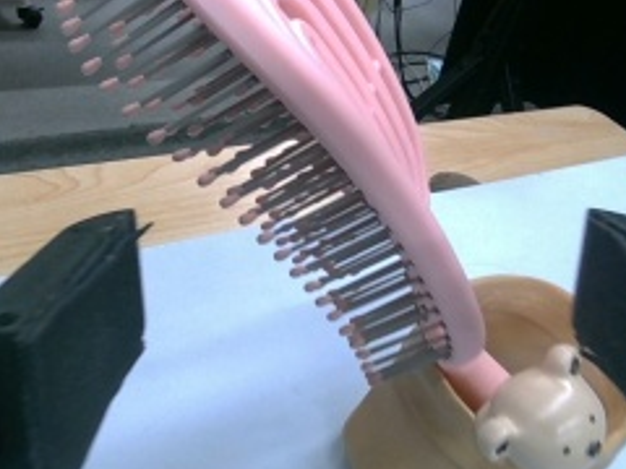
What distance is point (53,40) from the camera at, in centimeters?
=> 155 cm
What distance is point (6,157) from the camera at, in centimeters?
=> 119 cm
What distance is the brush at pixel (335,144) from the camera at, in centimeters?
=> 8 cm
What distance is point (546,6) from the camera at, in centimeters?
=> 134 cm
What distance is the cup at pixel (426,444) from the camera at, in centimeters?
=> 17 cm
